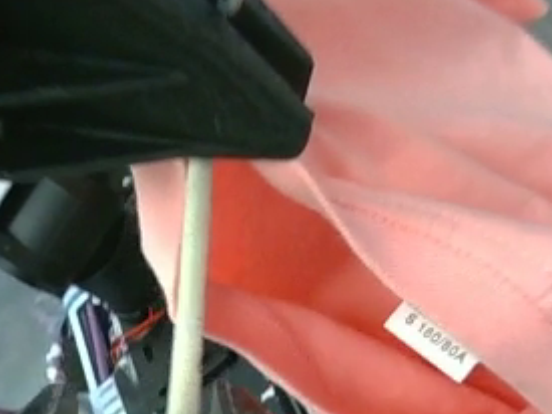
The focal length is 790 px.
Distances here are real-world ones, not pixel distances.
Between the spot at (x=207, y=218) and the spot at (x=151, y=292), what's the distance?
34.1 cm
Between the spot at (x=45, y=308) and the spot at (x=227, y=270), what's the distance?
40.5 cm
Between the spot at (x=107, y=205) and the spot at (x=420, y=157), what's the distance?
26.3 cm
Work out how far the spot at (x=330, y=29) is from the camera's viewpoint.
26.3 cm
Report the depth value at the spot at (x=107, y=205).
46.0 cm
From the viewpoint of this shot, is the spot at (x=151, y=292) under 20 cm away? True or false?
False
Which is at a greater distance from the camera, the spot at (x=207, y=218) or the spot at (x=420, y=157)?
The spot at (x=420, y=157)
